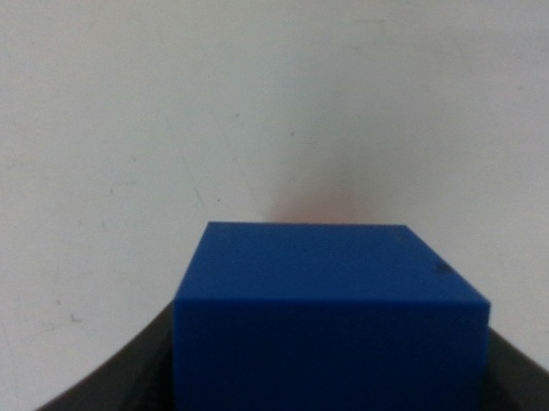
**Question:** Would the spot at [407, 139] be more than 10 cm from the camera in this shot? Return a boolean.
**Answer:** true

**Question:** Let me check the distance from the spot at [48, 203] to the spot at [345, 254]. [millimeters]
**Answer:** 173 mm

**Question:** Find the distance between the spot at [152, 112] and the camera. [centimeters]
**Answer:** 26.5 cm

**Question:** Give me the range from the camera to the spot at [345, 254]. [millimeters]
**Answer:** 161 mm

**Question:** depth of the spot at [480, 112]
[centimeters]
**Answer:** 26.4 cm

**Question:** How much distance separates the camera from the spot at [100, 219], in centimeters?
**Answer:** 26.5 cm

